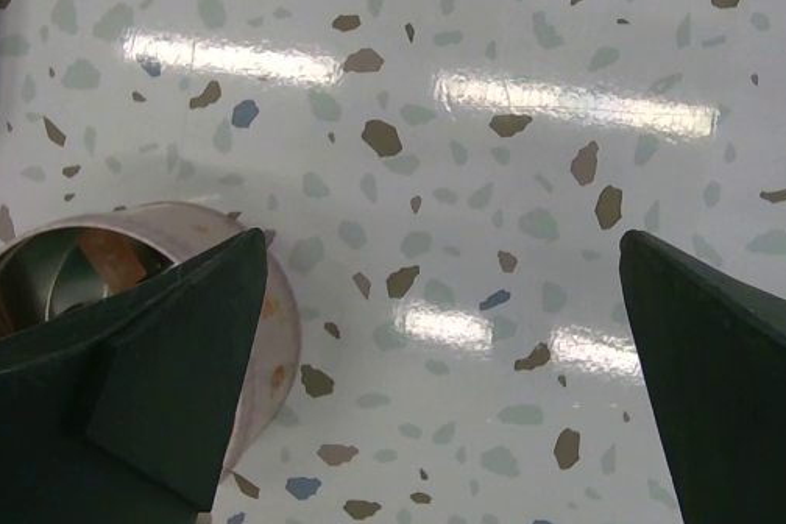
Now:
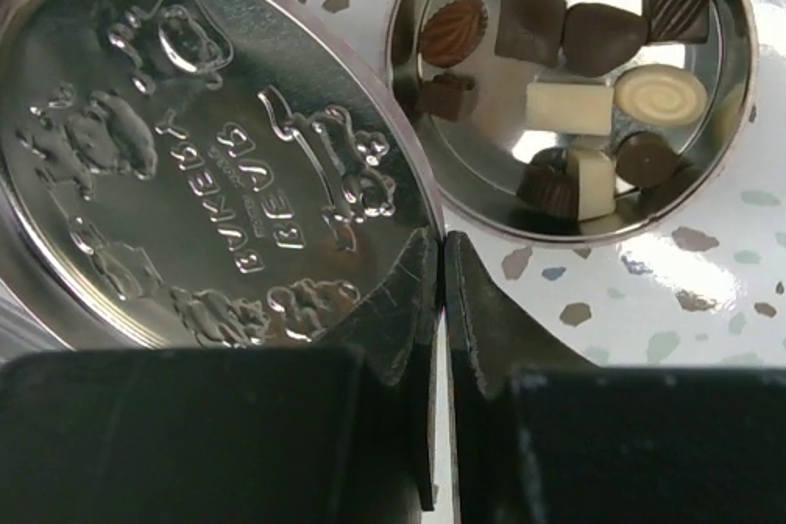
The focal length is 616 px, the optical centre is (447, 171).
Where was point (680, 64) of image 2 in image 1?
hidden
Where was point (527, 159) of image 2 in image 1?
hidden
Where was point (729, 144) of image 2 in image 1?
hidden
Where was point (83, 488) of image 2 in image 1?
on the gripper
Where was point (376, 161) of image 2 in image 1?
out of view
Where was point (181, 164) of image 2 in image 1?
out of view
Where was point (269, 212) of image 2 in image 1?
out of view
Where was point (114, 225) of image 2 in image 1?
out of view
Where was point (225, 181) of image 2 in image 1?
out of view
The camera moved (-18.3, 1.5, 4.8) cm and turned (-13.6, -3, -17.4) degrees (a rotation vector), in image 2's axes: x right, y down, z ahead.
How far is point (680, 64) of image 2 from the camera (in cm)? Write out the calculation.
Same point in image 1: hidden, so can't triangulate
Depth ≈ 25.8 cm
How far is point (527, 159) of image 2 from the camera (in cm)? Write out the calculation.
Same point in image 1: hidden, so can't triangulate
Depth ≈ 28.8 cm
